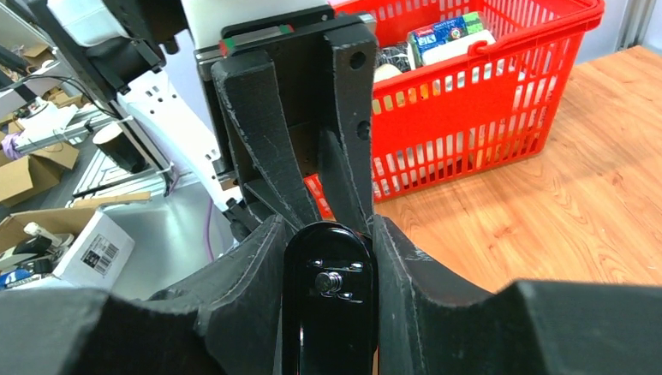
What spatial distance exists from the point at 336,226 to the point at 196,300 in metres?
0.071

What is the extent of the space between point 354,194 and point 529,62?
0.391 meters

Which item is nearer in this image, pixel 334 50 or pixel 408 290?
pixel 408 290

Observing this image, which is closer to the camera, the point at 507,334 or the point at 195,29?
the point at 507,334

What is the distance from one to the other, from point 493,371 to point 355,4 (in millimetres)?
691

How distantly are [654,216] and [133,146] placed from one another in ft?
3.136

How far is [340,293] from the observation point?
127 millimetres

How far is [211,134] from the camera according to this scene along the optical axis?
474mm

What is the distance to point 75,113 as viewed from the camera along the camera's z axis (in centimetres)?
119.6

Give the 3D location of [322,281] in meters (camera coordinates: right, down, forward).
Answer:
(-0.003, 0.032, 0.127)

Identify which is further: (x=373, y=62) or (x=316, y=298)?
(x=373, y=62)

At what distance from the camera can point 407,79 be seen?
1.396 ft

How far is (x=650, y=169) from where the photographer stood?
520 mm

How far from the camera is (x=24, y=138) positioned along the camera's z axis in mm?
1144

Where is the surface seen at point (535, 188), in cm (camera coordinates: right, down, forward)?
(30.7, 0.2, 55.0)

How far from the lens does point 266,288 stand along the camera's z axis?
0.104m

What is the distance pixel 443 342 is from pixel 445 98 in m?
0.455

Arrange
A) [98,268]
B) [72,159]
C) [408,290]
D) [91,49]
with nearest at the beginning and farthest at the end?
1. [408,290]
2. [91,49]
3. [98,268]
4. [72,159]

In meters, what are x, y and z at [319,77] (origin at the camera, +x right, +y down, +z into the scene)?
(-0.005, -0.047, 0.155)

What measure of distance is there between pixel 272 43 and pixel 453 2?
25.47 inches

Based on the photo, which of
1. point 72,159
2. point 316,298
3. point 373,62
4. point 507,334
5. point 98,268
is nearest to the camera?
point 507,334

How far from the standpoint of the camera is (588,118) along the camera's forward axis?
0.616m

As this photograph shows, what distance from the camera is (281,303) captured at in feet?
0.425
